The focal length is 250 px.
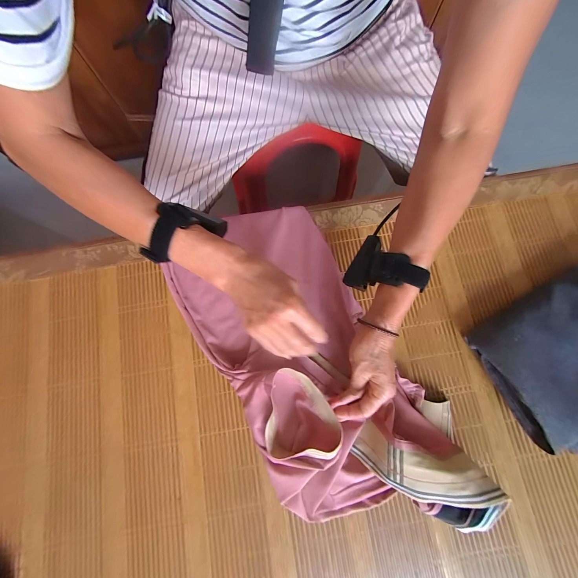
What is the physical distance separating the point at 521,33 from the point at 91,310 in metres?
0.562

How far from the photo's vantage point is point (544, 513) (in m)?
0.325

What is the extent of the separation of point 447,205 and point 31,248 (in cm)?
174.2

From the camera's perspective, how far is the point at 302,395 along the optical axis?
33.6cm

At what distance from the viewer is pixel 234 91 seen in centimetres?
37.1

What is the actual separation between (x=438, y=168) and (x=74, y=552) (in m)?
0.636

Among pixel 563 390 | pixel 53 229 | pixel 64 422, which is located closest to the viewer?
pixel 563 390

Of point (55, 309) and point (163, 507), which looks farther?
point (55, 309)

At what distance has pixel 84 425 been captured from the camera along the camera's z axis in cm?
35.6

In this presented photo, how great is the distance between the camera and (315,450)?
0.981 ft

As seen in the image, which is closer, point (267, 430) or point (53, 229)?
point (267, 430)

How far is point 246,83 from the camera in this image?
0.366 m

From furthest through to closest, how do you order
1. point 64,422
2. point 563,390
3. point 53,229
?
point 53,229
point 64,422
point 563,390

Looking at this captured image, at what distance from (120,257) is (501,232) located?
2.054ft

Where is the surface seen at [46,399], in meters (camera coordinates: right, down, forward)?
(-0.358, 0.164, 0.363)

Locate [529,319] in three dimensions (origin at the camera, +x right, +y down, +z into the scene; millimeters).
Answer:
(325, 42, 333)

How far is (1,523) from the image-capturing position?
0.335 meters

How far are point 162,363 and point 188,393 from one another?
60 millimetres

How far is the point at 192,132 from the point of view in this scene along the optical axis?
38.3cm

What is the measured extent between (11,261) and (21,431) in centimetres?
26.5

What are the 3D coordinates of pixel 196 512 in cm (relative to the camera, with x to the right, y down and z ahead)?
(-12.4, 30.0, 33.0)

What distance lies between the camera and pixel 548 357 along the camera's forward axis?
324 mm

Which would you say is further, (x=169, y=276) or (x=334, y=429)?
(x=169, y=276)
